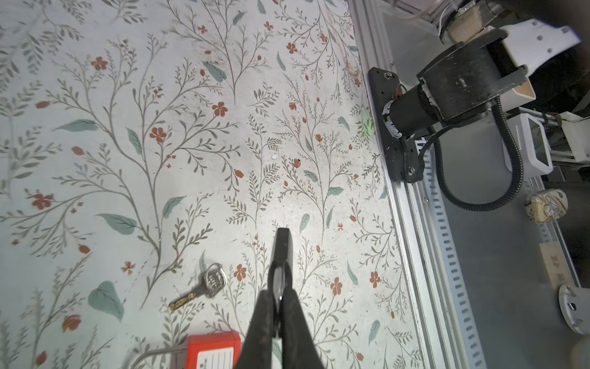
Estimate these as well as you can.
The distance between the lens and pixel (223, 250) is 0.219 meters.
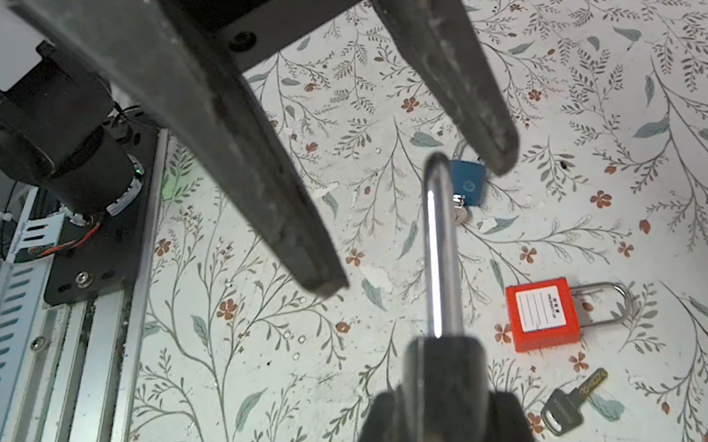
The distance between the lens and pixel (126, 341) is 0.471 meters.
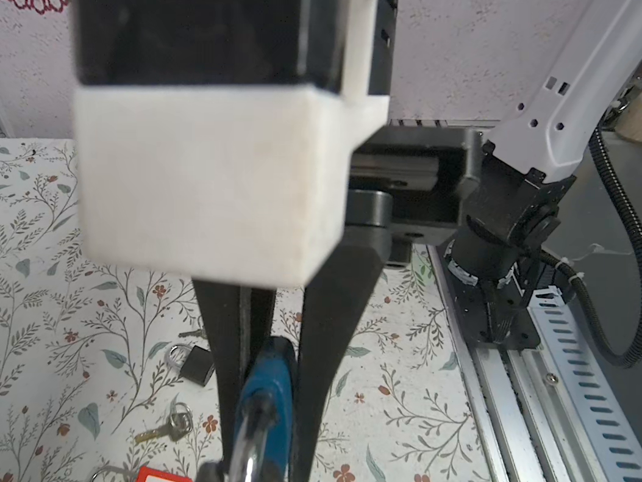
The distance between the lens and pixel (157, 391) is 0.377 meters.
